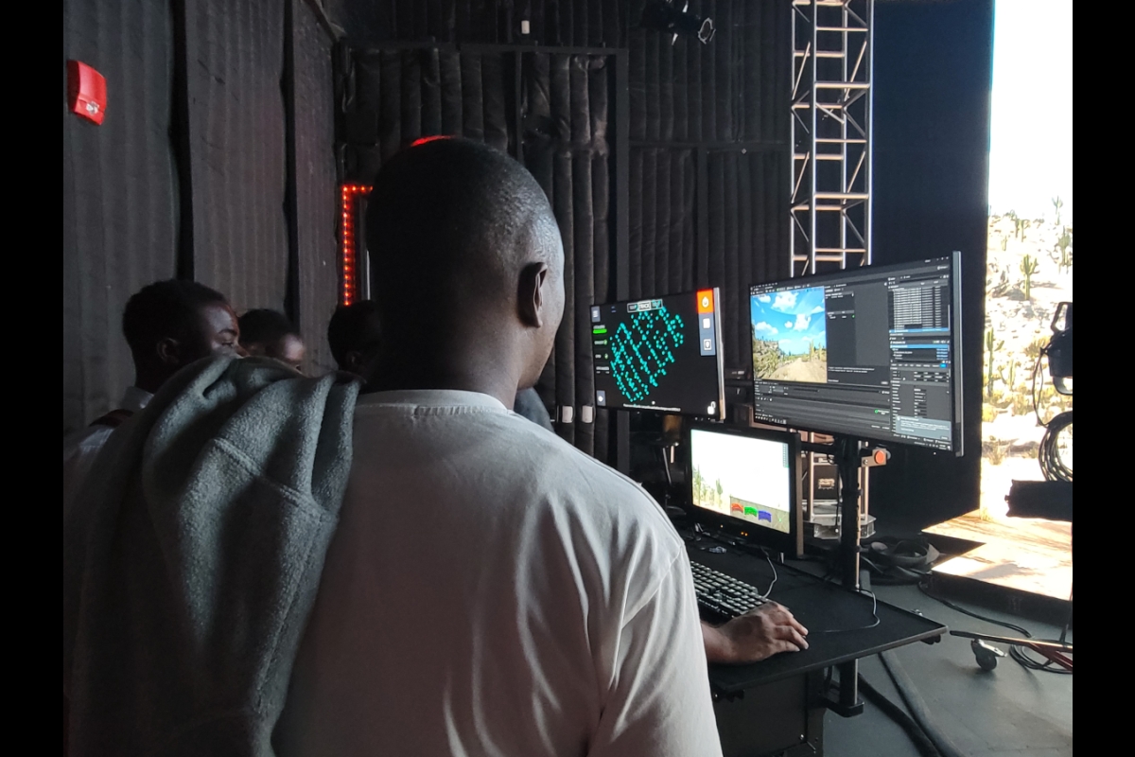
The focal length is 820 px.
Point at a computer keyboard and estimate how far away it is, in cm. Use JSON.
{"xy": [723, 592], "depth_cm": 210.9}
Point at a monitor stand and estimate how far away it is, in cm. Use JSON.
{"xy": [846, 556], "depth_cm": 226.7}
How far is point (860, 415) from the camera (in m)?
2.19
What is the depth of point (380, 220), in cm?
126.2
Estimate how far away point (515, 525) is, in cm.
107.5
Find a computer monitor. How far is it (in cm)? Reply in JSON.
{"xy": [862, 353], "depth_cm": 218.0}
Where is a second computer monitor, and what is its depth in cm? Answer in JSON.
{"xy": [659, 354], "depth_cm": 303.4}
